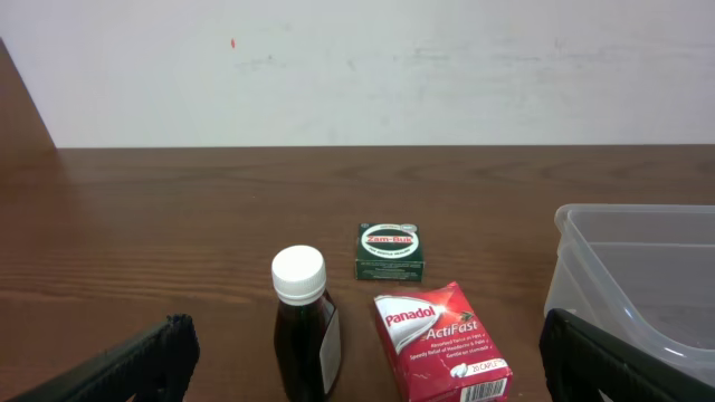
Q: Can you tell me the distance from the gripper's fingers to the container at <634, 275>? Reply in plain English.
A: That's about 282 millimeters.
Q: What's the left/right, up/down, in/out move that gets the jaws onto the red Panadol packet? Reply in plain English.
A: Move the gripper 58 millimeters to the right, 122 millimeters down and 87 millimeters forward.
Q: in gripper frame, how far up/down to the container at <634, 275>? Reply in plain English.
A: In the gripper frame, the vertical correction needed to align with the container at <634, 275> is 102 millimeters down.
